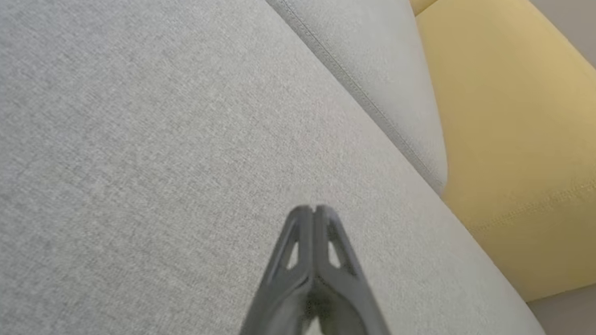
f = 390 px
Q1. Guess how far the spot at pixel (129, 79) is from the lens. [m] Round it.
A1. 0.20 meters.

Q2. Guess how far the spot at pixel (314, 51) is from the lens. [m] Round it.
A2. 0.58 meters.

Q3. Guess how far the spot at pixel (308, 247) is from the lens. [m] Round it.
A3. 0.09 meters.

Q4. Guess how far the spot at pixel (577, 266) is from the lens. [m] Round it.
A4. 0.73 meters.

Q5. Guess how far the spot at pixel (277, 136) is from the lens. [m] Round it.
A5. 0.27 meters.

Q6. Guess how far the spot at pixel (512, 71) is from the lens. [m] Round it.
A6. 0.93 meters.

